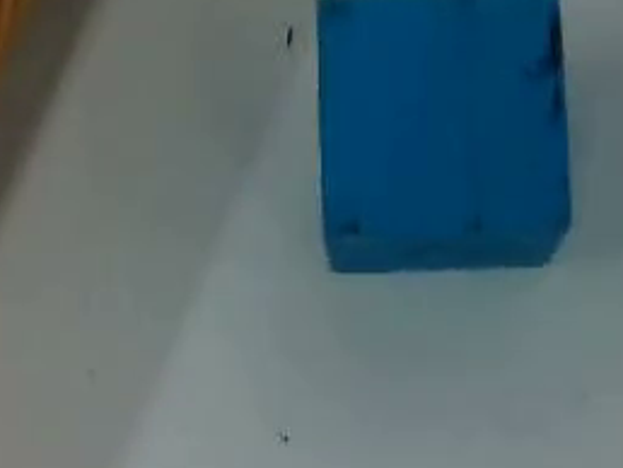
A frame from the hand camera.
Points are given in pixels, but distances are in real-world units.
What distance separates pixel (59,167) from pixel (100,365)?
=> ~4.7 cm
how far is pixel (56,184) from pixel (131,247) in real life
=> Approximately 2.3 cm.
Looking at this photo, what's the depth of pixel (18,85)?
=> Maybe 34.7 cm.
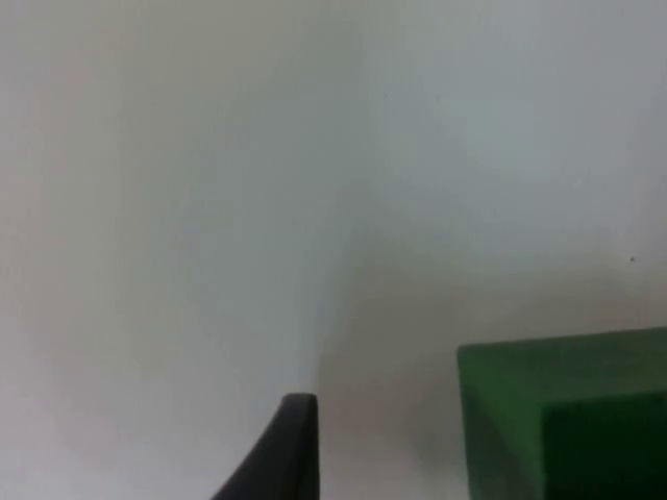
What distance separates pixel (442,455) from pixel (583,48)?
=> ~9.3 cm
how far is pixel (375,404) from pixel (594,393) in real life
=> Approximately 5.6 cm.
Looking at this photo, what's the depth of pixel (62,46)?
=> Maybe 13.6 cm.
